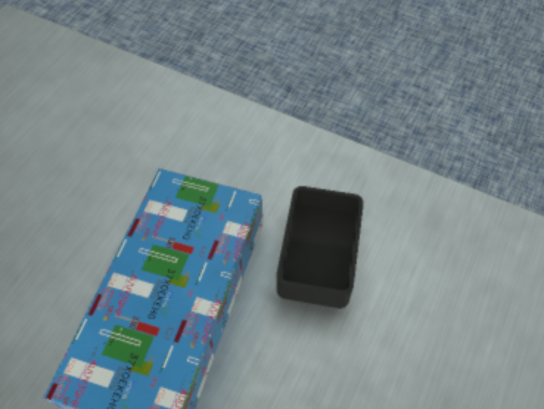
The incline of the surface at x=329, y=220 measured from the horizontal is 0 deg.
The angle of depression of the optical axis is 59 deg.
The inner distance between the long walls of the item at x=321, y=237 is 4cm.
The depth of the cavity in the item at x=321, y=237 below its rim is 2cm.
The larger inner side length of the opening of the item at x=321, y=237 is 7cm.
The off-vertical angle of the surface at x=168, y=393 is 90 deg.
